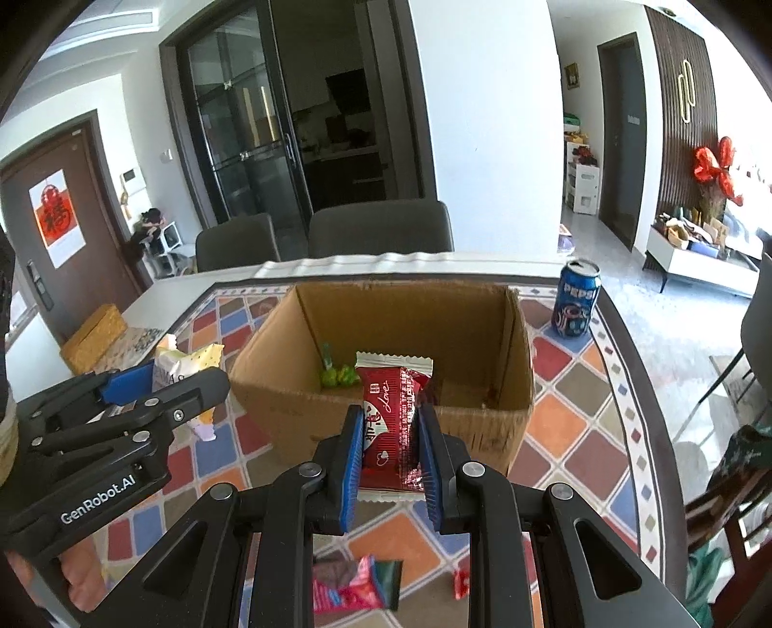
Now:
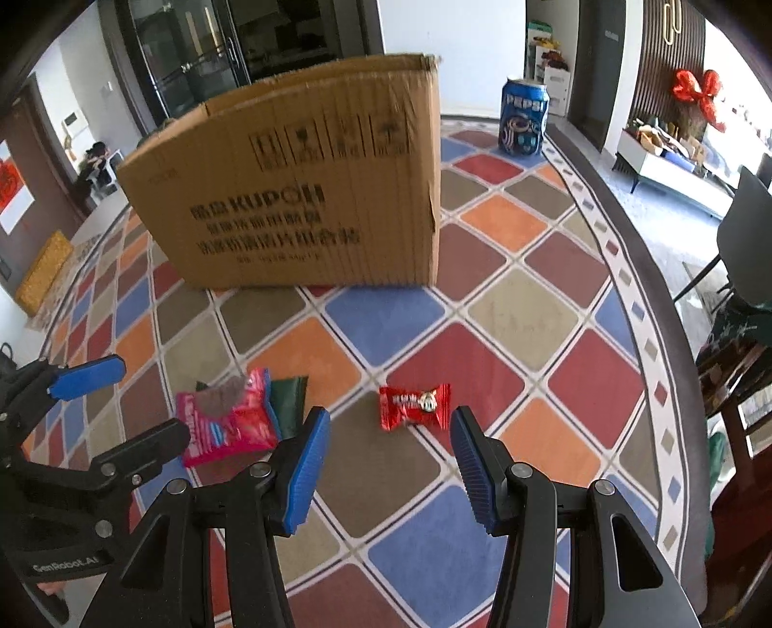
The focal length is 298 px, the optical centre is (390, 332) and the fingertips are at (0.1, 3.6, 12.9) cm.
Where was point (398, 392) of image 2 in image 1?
[468, 575]
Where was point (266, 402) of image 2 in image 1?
[373, 578]
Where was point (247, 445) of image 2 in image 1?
[360, 606]
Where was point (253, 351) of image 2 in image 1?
[354, 533]
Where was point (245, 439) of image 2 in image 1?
[359, 603]
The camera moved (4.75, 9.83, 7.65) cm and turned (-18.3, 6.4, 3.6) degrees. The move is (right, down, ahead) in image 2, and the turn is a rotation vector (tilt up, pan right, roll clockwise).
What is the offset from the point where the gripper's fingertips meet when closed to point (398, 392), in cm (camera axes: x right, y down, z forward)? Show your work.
Same point in image 1: (468, 575)
Lens distortion: too large to triangulate
Estimated depth ≈ 16.7 cm
Right of the camera = (x - centre x) * depth / focal length = (398 - 390) * 16.7 / 298 = 0.4 cm
Down from the camera = (y - centre y) * depth / focal length = (392 - 332) * 16.7 / 298 = 3.4 cm
Offset = (right, down, depth) - fingertips = (0.4, 3.4, 16.7) - (0.1, 3.6, 12.9) = (0.3, -0.2, 3.8) cm
Between the fingers? no
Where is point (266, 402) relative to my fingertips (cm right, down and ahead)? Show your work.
Same point in image 1: (373, 578)
Lens distortion: too large to triangulate
Estimated depth ≈ 16.3 cm
Right of the camera ≈ -7.4 cm
Down from the camera ≈ 4.1 cm
Offset = (right, down, depth) - fingertips = (-7.4, 4.1, 16.3) - (0.1, 3.6, 12.9) = (-7.5, 0.5, 3.4) cm
Between the fingers? no
